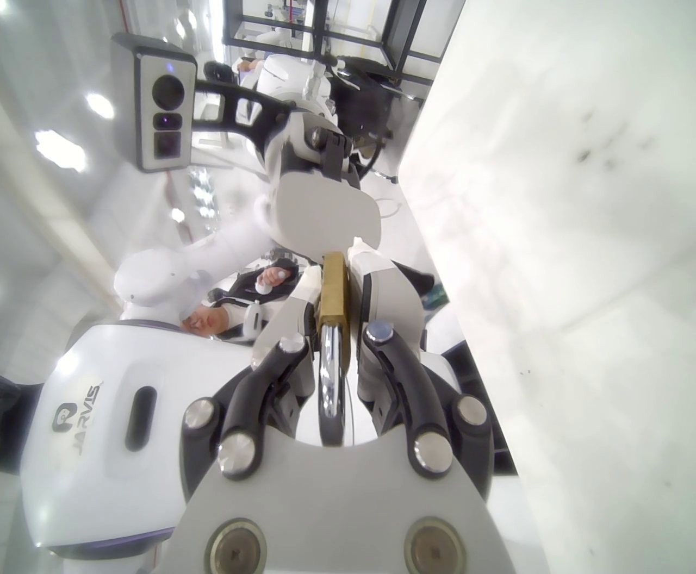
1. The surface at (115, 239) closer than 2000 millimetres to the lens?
Nope.
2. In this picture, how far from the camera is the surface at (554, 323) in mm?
234 millimetres.
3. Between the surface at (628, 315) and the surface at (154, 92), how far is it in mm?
335 millimetres.
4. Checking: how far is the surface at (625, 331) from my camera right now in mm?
179 millimetres.
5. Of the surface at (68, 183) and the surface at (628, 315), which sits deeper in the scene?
The surface at (68, 183).
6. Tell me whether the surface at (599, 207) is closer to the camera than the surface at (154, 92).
Nope.
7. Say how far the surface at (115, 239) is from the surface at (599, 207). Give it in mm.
4936 millimetres.
